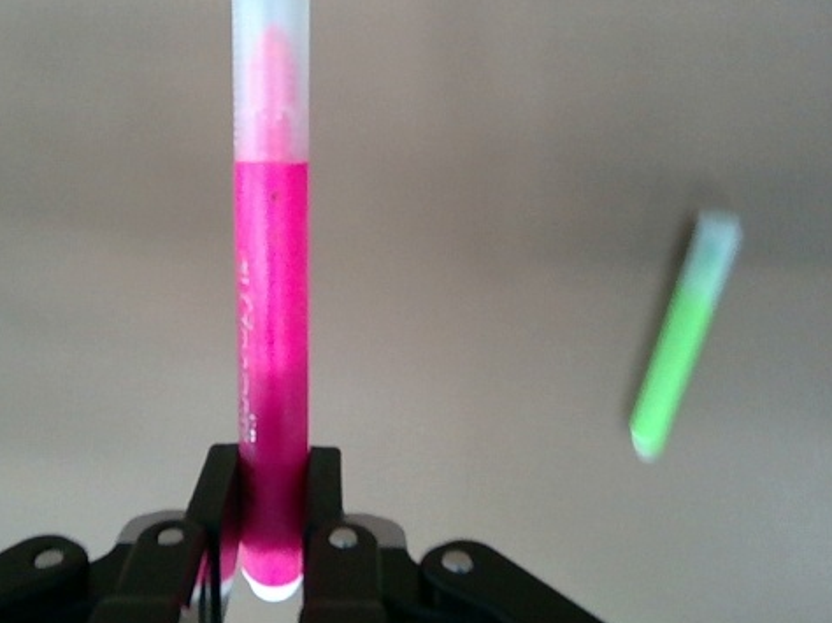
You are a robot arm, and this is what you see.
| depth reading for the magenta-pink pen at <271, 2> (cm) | 12.0 |
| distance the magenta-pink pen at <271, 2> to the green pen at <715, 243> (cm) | 24.0 |
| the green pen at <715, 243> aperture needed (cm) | 1.9 |
